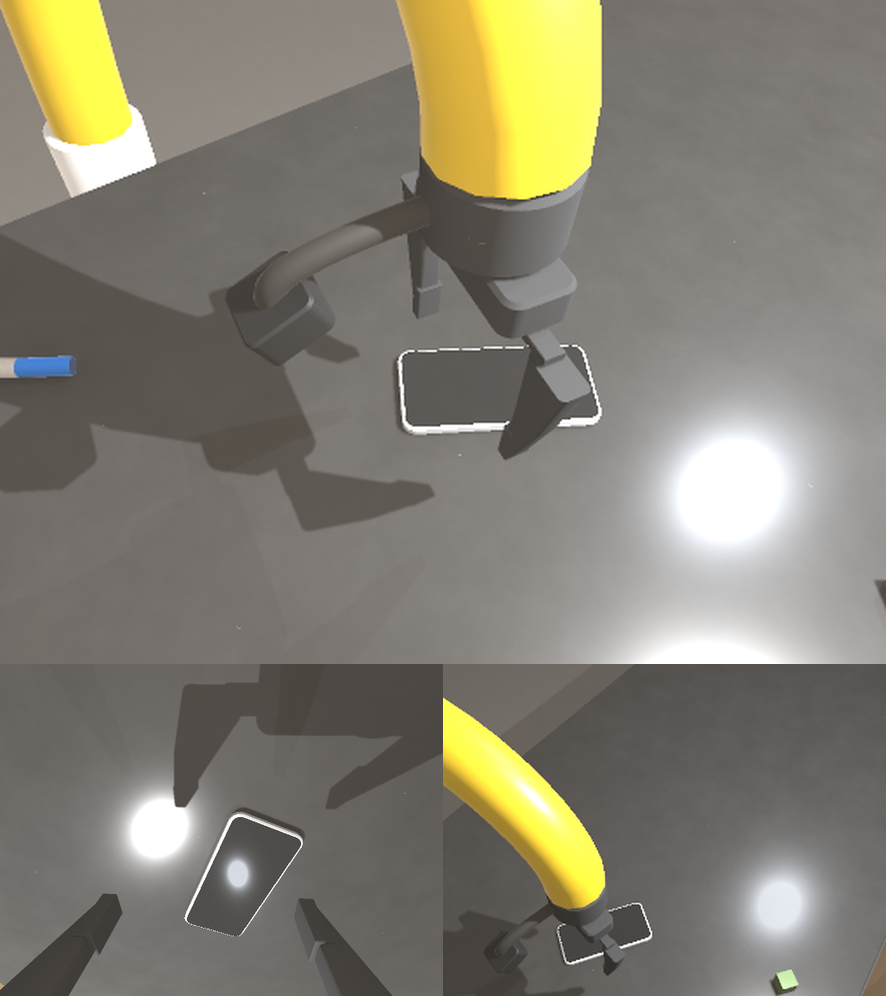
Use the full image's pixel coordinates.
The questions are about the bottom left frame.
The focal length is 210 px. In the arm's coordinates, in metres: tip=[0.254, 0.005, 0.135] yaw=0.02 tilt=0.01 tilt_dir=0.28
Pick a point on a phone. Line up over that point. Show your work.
Phone: at (241, 873)
Going straight down, the gripper lands at: (213, 840)
Error right in the picture: about 0.028 m
Error up in the picture: about -0.032 m
Picture right, in the arm's axes = (cos(yaw), sin(yaw)) = (cos(0.02), sin(0.02)) = (1.000, 0.020)
Picture up, in the arm's axes = (-sin(yaw), cos(yaw)) = (-0.020, 1.000)
Move = error right * picture right + error up * picture up = 0.028 * (1.000, 0.020) + (-0.032) * (-0.020, 1.000) = (0.029, -0.031) m
Target = tip + move = (0.254, 0.005) + (0.029, -0.031) = (0.283, -0.026) m
Distance to move = sqrt(0.029^2 + (-0.031)^2) = 0.042 m
Lined up before moving (within 0.02 m)? 0.042 >= 0.02, so no
